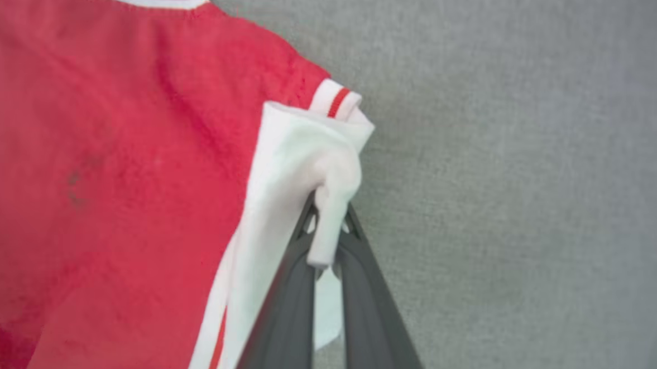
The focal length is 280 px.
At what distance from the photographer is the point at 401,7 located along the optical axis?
13.7cm

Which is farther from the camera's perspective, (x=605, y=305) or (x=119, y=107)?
(x=605, y=305)

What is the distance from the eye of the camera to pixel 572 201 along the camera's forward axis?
0.498 ft

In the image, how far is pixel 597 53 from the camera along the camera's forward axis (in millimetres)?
148

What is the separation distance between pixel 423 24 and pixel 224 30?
0.10 m

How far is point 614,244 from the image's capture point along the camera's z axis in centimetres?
15.6

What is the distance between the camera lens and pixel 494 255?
0.493 feet

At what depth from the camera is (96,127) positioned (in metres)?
0.14

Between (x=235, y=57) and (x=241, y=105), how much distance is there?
0.076 ft

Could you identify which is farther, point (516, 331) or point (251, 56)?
point (516, 331)

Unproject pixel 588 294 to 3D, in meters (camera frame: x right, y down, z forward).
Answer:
(0.155, 0.066, 0.158)

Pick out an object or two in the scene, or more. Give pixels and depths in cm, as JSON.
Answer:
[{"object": "garment", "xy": [102, 168], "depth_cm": 14.0}]

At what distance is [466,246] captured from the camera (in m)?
0.15

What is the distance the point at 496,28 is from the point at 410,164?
0.09m

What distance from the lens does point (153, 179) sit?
137mm

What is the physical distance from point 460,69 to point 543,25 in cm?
5.6

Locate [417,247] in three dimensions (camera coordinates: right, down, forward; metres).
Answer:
(0.048, 0.034, 0.146)
